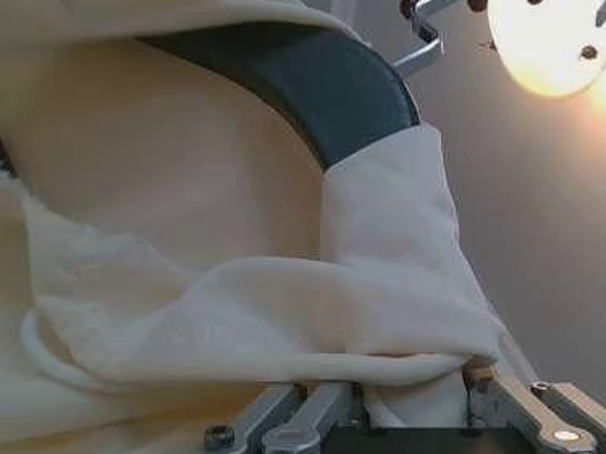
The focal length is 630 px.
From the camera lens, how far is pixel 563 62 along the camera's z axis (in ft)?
5.837

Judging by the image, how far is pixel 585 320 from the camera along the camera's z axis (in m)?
2.397

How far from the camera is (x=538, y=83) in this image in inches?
73.36

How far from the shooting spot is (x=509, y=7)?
1.859m

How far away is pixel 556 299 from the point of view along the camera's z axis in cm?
254.0

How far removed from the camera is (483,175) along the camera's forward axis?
2.871 meters

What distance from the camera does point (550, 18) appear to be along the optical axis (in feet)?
5.826

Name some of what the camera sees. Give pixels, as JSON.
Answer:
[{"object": "cream fabric", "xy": [351, 302]}, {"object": "hanger", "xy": [306, 76]}]

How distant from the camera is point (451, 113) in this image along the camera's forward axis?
3.030 meters
